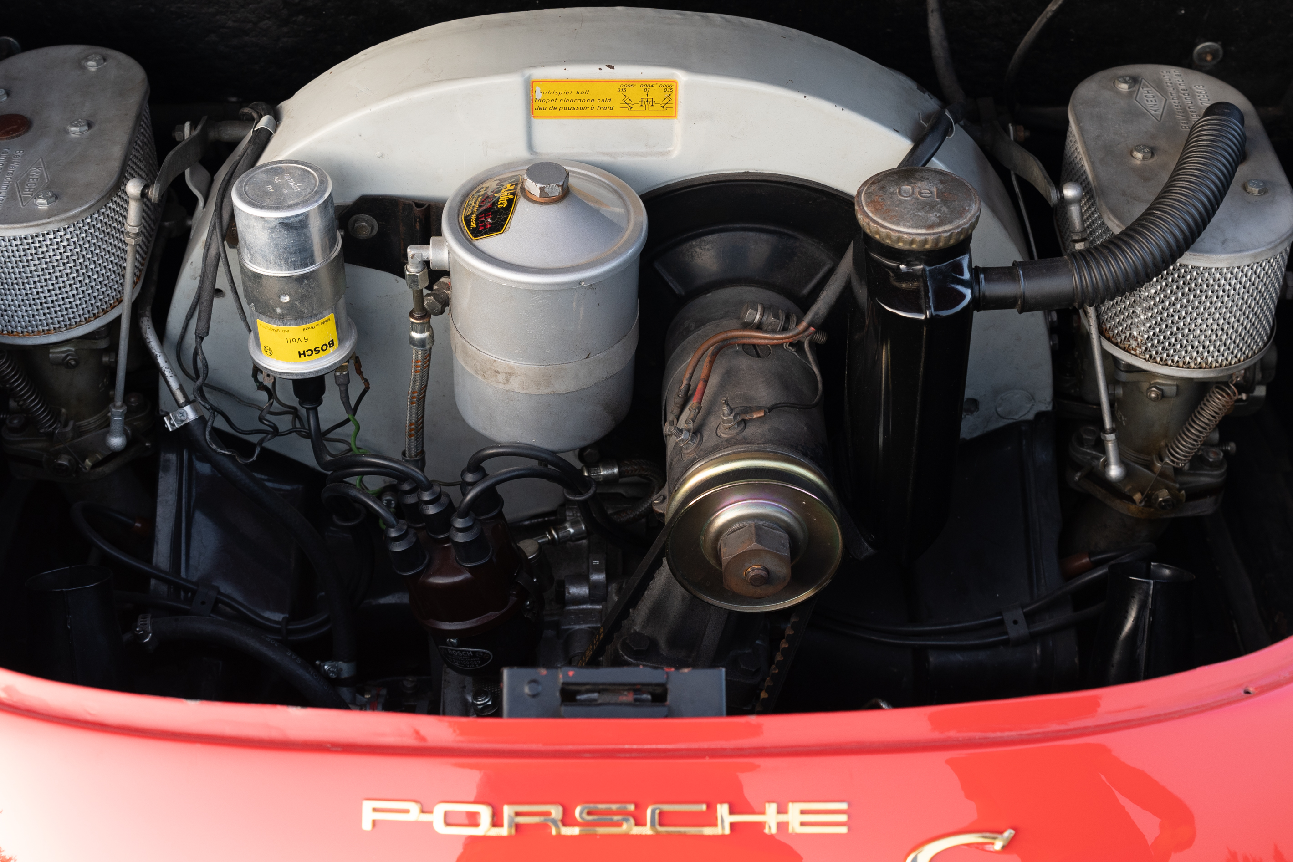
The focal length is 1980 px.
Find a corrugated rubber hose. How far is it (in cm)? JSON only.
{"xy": [1137, 236], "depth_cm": 111.9}
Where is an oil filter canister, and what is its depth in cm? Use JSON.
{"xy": [544, 300], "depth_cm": 114.5}
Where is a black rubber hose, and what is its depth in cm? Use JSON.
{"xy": [955, 642], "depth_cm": 126.3}
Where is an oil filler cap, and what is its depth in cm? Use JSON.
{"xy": [917, 209], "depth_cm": 108.8}
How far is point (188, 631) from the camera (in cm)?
124.0
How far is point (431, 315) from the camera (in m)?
1.257
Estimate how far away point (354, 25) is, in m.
1.471
